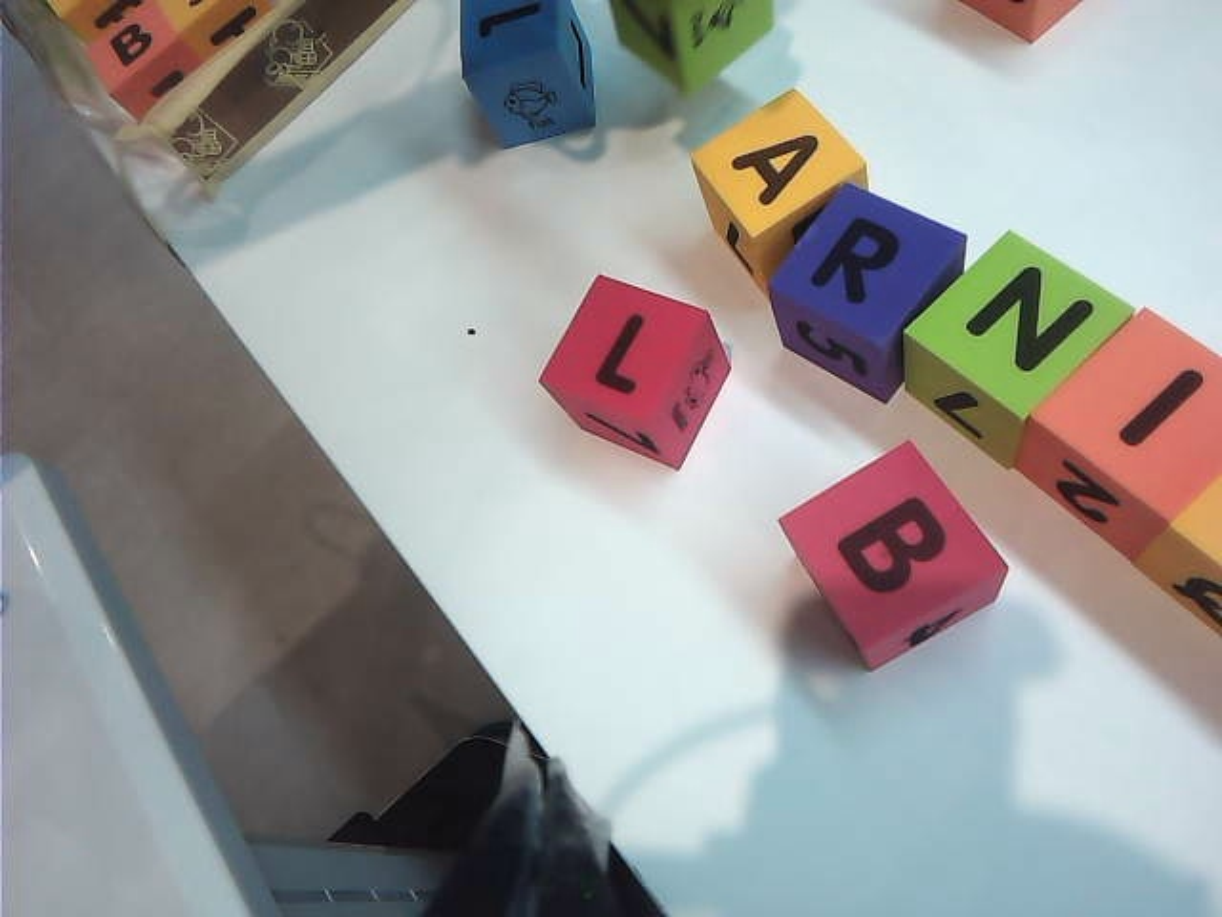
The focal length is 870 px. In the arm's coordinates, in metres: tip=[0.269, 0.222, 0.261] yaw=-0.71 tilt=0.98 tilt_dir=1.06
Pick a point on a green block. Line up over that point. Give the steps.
Green block: at (1012, 329)
Where the gripper would land: (790, 822)
Offset right in the image ~ 0.087 m
Offset up in the image ~ 0.150 m
Image right, in the arm's axes = (cos(yaw), sin(yaw)) = (cos(-0.71), sin(-0.71)) = (0.758, -0.652)
Image up, in the arm's axes = (-sin(yaw), cos(yaw)) = (0.652, 0.758)
Move = offset right * image right + offset up * image up = 0.087 * (0.758, -0.652) + 0.150 * (0.652, 0.758) = (0.164, 0.057) m
Target = tip + move = (0.269, 0.222) + (0.164, 0.057) = (0.433, 0.279) m
Length of the move = sqrt(0.164**2 + 0.057**2) = 0.174 m
Lined up before the move (within 0.02 m)? 0.174 >= 0.02, so no
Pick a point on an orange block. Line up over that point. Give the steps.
Orange block: at (1121, 444)
Where the gripper would land: (790, 822)
Offset right in the image ~ 0.112 m
Offset up in the image ~ 0.106 m
Image right, in the arm's axes = (cos(yaw), sin(yaw)) = (cos(-0.71), sin(-0.71)) = (0.758, -0.652)
Image up, in the arm's axes = (-sin(yaw), cos(yaw)) = (0.652, 0.758)
Move = offset right * image right + offset up * image up = 0.112 * (0.758, -0.652) + 0.106 * (0.652, 0.758) = (0.154, 0.007) m
Target = tip + move = (0.269, 0.222) + (0.154, 0.007) = (0.423, 0.229) m
Length of the move = sqrt(0.154**2 + 0.007**2) = 0.154 m
Lined up before the move (within 0.02 m)? 0.154 >= 0.02, so no
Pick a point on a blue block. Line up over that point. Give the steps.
Blue block: at (871, 262)
Where the gripper would land: (790, 822)
Offset right in the image ~ 0.046 m
Offset up in the image ~ 0.183 m
Image right, in the arm's axes = (cos(yaw), sin(yaw)) = (cos(-0.71), sin(-0.71)) = (0.758, -0.652)
Image up, in the arm's axes = (-sin(yaw), cos(yaw)) = (0.652, 0.758)
Move = offset right * image right + offset up * image up = 0.046 * (0.758, -0.652) + 0.183 * (0.652, 0.758) = (0.154, 0.109) m
Target = tip + move = (0.269, 0.222) + (0.154, 0.109) = (0.423, 0.331) m
Length of the move = sqrt(0.154**2 + 0.109**2) = 0.189 m
Lined up before the move (within 0.02 m)? 0.189 >= 0.02, so no
